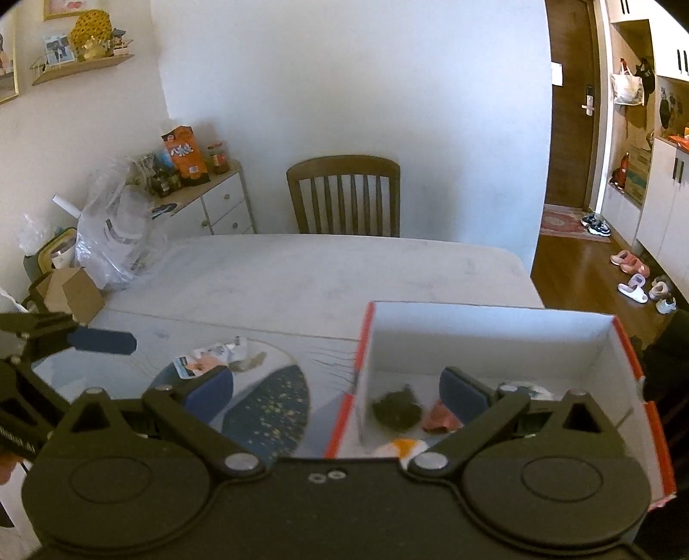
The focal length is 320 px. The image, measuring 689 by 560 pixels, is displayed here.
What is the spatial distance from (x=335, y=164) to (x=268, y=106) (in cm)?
37.6

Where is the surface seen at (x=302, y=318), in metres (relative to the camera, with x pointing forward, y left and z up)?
(0.485, 0.053, -0.037)

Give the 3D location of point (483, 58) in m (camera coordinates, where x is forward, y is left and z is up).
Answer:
(0.821, -0.515, 0.833)

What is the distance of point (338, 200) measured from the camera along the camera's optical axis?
129.9 centimetres

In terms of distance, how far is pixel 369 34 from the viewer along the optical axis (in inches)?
34.29

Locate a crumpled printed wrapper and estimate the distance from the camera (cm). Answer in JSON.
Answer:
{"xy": [211, 357], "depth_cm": 41.9}

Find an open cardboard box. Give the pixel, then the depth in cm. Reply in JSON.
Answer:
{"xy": [69, 293], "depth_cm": 48.6}

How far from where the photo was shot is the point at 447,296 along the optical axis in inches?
19.24

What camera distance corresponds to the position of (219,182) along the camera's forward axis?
1.198m

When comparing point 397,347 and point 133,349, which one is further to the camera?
point 397,347

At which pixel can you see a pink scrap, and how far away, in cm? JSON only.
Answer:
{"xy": [437, 422], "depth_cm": 30.1}

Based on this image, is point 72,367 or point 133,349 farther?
point 72,367

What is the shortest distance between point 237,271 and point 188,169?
816mm

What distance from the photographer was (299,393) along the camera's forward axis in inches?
14.77

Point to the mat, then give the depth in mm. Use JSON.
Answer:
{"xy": [267, 409], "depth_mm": 360}

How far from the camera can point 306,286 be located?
55.2 cm

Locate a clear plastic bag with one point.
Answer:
(116, 232)

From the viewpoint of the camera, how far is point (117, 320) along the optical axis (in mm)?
537

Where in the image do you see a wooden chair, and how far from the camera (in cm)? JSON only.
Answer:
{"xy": [344, 194], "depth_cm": 128.9}

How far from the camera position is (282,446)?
0.317 meters

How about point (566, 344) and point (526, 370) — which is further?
point (526, 370)

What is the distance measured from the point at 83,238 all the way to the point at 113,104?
2.666 ft

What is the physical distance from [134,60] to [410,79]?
117.9cm
